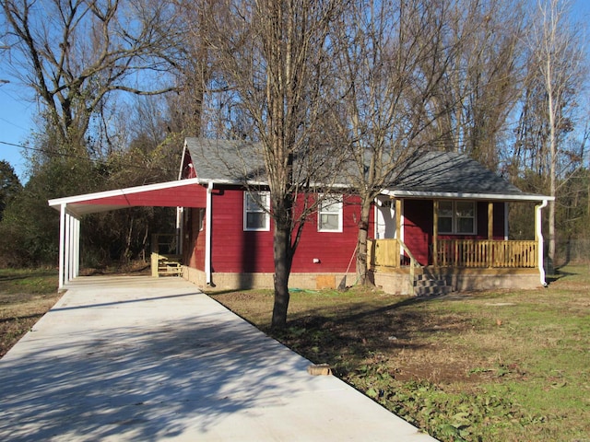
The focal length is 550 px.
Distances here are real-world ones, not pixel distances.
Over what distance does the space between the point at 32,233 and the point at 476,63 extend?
19.7 m

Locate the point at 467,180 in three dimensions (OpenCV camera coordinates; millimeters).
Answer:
(5799, -1345, 18297)

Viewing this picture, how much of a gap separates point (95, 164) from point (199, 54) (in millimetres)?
18723

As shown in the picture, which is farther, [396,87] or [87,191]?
[87,191]

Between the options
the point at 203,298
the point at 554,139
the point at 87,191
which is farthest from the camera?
the point at 554,139

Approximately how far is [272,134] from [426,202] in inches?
413

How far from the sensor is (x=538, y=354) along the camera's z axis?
750 cm

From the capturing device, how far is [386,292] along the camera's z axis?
15.6 m

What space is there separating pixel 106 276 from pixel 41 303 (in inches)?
300

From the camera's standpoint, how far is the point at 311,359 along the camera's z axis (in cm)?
711

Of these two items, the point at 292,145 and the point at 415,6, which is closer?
the point at 292,145

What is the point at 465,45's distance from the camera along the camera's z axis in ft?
63.3

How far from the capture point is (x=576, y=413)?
4.96 m

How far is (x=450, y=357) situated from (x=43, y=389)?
4.92m

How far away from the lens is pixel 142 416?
4.68 m

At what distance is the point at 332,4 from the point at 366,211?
28.2 ft

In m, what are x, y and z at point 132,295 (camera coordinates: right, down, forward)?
(-4.18, 1.91, 14.01)

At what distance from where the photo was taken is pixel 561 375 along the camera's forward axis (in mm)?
6352

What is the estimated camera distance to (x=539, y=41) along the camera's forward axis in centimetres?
2870

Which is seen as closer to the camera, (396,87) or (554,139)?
(396,87)

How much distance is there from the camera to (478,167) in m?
20.2

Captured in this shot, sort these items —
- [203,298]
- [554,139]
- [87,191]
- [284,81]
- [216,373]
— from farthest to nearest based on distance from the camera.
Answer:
[554,139] > [87,191] > [203,298] > [284,81] > [216,373]

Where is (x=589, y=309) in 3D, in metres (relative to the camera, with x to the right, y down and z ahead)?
(6.43, 1.94, 11.91)
